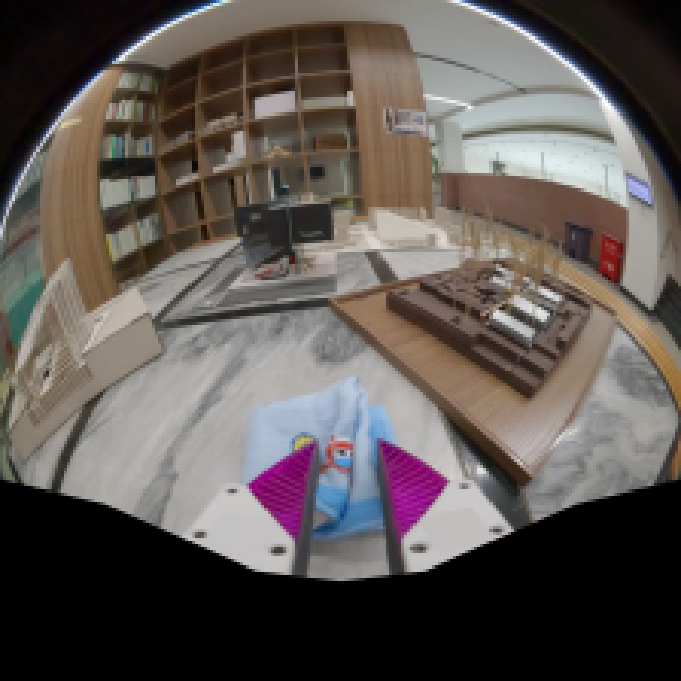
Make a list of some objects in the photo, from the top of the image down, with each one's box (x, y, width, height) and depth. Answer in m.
- white architectural model: [371, 210, 67, 36]; 0.956 m
- dark brown architectural model: [386, 258, 204, 140]; 0.345 m
- brown wooden tray: [331, 277, 286, 209]; 0.218 m

